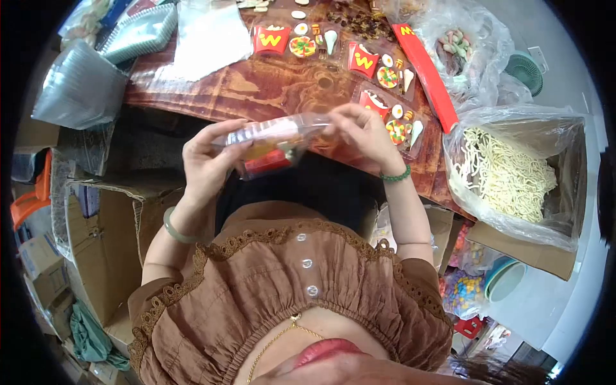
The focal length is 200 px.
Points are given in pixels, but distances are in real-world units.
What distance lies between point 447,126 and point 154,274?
2.400 ft

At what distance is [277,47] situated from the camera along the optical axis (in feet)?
1.026

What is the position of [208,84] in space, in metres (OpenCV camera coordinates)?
(-0.216, -0.233, 0.316)

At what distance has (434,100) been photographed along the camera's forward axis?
0.413 meters

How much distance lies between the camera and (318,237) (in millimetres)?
231

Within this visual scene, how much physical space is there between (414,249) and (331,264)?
21.8 centimetres

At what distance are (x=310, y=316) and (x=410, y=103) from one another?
1.681 feet

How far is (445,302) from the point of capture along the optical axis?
43.08 inches

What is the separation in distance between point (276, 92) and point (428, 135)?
1.305 ft

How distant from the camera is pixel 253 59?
1.059 ft

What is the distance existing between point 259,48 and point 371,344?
506 millimetres

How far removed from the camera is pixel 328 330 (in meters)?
0.159

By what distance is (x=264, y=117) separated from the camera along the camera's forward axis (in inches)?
14.07

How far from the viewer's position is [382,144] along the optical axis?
277 millimetres

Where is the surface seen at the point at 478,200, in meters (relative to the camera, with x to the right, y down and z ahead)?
(0.488, 0.010, 0.429)

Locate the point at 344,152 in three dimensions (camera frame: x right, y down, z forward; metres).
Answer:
(0.065, -0.093, 0.399)

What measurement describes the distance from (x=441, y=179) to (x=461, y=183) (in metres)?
0.098

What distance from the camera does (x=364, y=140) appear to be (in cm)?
27.7
